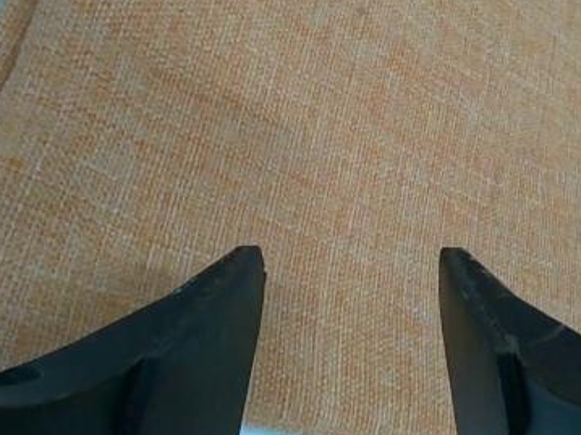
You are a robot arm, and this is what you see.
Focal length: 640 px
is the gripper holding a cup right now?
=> no, there's no cup between the fingers.
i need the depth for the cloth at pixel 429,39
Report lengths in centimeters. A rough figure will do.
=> 23cm
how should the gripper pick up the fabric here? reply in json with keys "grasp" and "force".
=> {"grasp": "pinch a fold or an edge between the two fingers", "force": "gentle but firm enough that it doesn't slip"}
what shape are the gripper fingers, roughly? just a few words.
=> tapered, with narrow blunt tips
